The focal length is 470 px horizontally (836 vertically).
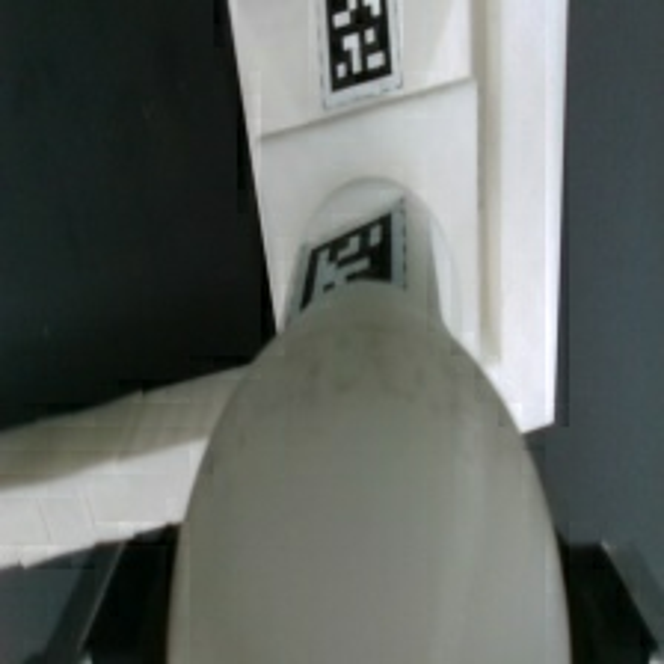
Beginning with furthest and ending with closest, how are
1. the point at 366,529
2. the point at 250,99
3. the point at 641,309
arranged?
the point at 641,309
the point at 250,99
the point at 366,529

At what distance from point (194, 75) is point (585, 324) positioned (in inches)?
6.91

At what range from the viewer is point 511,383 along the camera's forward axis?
0.182 meters

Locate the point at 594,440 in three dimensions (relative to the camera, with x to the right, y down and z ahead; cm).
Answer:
(12.3, 3.0, 22.4)

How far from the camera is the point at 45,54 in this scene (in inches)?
6.99

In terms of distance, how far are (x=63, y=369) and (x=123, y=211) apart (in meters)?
0.053

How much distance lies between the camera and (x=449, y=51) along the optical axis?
0.167m

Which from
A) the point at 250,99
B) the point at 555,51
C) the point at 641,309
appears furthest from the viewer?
the point at 641,309

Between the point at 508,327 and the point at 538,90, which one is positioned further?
the point at 508,327

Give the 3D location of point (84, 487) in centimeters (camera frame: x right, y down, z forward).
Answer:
(-10.2, 3.6, 19.0)

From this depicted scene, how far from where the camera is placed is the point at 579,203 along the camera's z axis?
0.194m

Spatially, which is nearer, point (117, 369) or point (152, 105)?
point (152, 105)

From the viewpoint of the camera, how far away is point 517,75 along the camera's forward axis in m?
0.154

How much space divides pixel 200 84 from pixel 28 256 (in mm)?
86

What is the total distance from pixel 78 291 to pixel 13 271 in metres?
0.027

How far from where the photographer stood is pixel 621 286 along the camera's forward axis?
204mm

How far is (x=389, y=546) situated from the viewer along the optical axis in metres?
0.065

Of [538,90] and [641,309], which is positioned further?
[641,309]

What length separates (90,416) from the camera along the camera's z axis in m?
0.210

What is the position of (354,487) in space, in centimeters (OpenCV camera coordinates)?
(0.3, 1.3, 6.7)

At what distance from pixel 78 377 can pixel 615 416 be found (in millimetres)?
247

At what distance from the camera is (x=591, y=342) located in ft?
0.691

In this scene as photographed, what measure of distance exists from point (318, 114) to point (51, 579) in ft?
0.640
